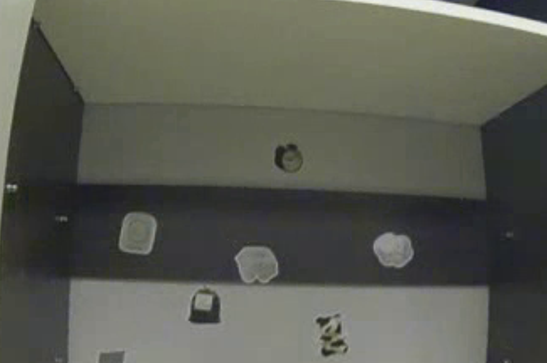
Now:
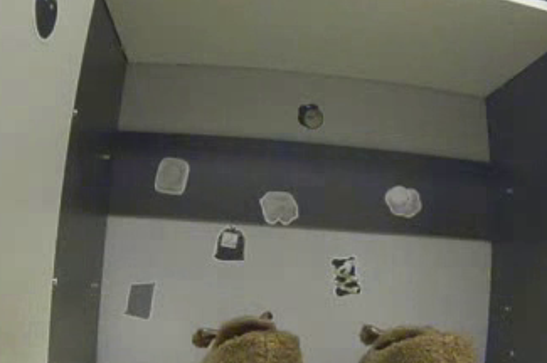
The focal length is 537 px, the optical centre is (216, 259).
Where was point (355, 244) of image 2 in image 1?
[341, 299]
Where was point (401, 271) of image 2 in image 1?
[391, 326]
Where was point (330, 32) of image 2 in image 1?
[308, 67]
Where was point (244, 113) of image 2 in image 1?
[215, 158]
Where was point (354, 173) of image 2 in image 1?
[338, 221]
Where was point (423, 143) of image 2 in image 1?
[413, 182]
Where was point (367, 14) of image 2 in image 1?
[350, 47]
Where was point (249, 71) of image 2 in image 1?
[219, 109]
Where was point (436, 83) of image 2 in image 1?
[428, 115]
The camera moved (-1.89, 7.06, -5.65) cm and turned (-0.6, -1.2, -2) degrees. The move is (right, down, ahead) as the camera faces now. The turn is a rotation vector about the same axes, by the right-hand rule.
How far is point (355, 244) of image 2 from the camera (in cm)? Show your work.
Same point in image 1: (341, 299)
Lens distortion: too large to triangulate
Depth: about 64.2 cm
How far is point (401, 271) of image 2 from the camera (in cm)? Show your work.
Same point in image 1: (391, 326)
Lens distortion: too large to triangulate
Depth: about 64.3 cm
